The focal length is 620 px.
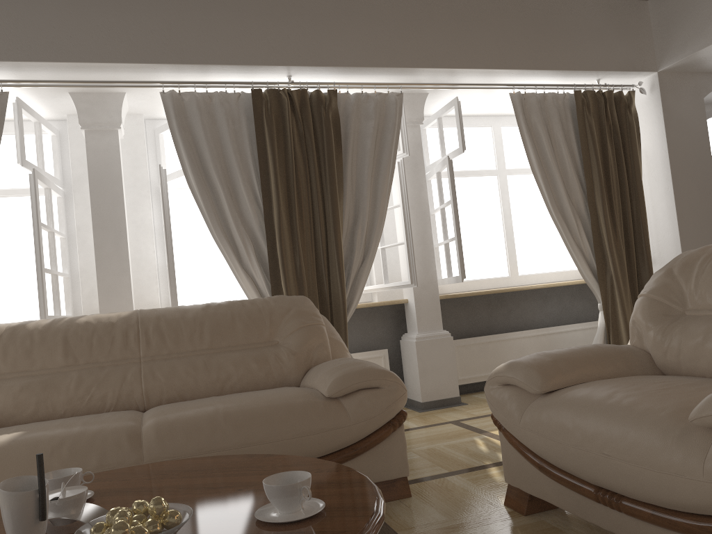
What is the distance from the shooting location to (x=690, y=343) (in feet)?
6.74

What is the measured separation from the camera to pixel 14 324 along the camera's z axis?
284cm

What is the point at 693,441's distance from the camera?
1464mm

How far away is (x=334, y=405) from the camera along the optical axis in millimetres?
2490

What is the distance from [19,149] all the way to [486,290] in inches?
134

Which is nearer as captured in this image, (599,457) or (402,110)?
(599,457)

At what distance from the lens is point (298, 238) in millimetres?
3779

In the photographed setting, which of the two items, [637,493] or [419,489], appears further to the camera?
[419,489]

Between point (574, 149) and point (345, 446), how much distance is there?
3.12 meters

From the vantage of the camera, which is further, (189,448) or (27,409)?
(27,409)

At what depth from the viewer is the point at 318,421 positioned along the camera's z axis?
95.5 inches

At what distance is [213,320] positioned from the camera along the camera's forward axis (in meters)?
2.99

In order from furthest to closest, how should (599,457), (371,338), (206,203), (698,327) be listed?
(371,338) → (206,203) → (698,327) → (599,457)

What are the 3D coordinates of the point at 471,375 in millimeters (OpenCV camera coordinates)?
(904, 849, 4844)

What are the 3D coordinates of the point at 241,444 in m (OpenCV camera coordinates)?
(-0.43, 0.67, 2.32)

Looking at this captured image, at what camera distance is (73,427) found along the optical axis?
2270mm

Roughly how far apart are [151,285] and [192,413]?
2.12 metres

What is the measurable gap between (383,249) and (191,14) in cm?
203

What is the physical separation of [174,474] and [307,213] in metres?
2.34

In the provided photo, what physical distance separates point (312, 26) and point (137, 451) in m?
2.76

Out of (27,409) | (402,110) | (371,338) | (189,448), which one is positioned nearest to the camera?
(189,448)

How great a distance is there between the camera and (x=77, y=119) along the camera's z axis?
13.9 feet

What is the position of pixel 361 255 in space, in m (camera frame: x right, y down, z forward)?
(0.04, -0.07, 4.03)
